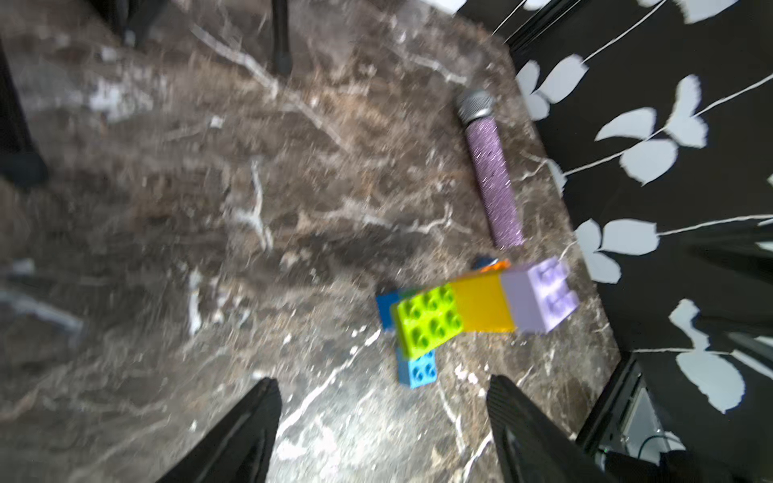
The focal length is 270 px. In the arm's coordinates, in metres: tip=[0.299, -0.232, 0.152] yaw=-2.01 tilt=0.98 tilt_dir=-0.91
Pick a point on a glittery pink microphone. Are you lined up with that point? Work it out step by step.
Glittery pink microphone: at (492, 176)
Spot straight below the gripper: (275, 366)
Offset right in the image ~ 0.267 m
Offset up in the image ~ 0.228 m
Image right, in the arm's axes = (cos(yaw), sin(yaw)) = (cos(-2.01), sin(-2.01)) = (-0.425, -0.905)
Image up, in the arm's axes = (-sin(yaw), cos(yaw)) = (0.905, -0.425)
Move = offset right * image right + offset up * image up = 0.267 * (-0.425, -0.905) + 0.228 * (0.905, -0.425) = (0.093, -0.339) m
Goal = tip + move = (0.299, -0.232) + (0.093, -0.339) = (0.392, -0.571) m
Distance to move = sqrt(0.093**2 + (-0.339)**2) = 0.352 m
Lined up (within 0.02 m)? 0.352 >= 0.02, so no
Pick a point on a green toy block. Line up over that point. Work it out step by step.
Green toy block: at (455, 310)
Spot straight below the gripper: (275, 366)
Offset right in the image ~ 0.088 m
Offset up in the image ~ 0.033 m
Image right, in the arm's axes = (cos(yaw), sin(yaw)) = (cos(-2.01), sin(-2.01)) = (-0.425, -0.905)
Image up, in the arm's axes = (-sin(yaw), cos(yaw)) = (0.905, -0.425)
Move = offset right * image right + offset up * image up = 0.088 * (-0.425, -0.905) + 0.033 * (0.905, -0.425) = (-0.008, -0.094) m
Goal = tip + move = (0.299, -0.232) + (-0.008, -0.094) = (0.291, -0.326) m
Distance to move = sqrt((-0.008)**2 + (-0.094)**2) = 0.094 m
Lined up already (within 0.02 m)? 0.094 >= 0.02, so no
